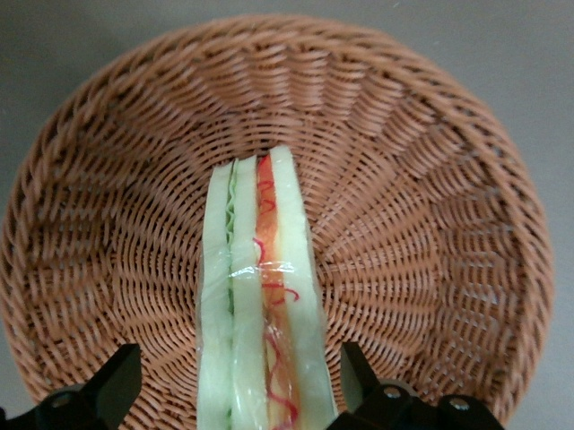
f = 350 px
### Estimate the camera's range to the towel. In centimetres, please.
can't see any towel

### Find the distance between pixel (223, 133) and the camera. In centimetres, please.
21.0 centimetres

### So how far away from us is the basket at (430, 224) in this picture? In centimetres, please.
21.5 centimetres

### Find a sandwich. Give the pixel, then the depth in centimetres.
(265, 296), 13.9 centimetres

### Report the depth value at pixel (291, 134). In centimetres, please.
20.9 centimetres

